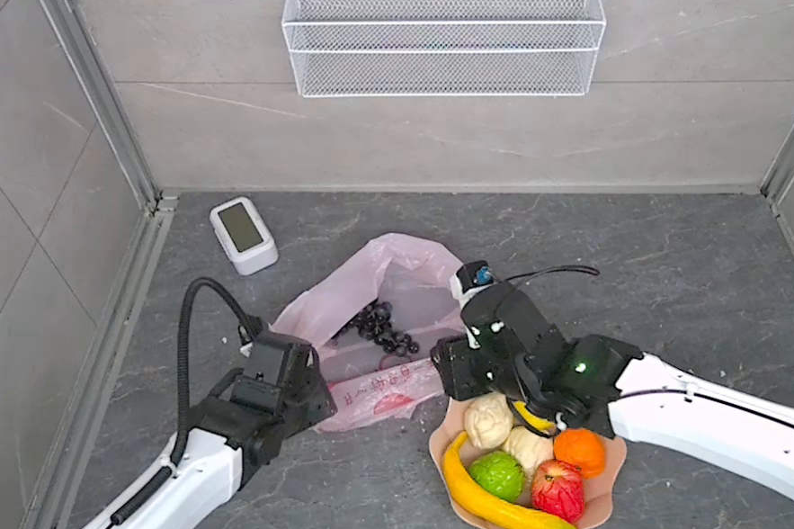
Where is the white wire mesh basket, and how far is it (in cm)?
(336, 45), 90.1 cm
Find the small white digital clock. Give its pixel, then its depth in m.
(239, 228), 1.125 m
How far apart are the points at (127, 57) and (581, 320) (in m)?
0.84
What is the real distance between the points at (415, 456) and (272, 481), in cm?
19.7
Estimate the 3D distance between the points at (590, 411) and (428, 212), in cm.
68.2
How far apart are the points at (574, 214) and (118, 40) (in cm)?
81.2
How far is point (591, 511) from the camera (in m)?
0.81
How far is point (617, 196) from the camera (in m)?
1.23
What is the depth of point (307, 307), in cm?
95.8
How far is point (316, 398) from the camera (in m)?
0.78
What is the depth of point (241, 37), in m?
1.03
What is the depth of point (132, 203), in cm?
123.6
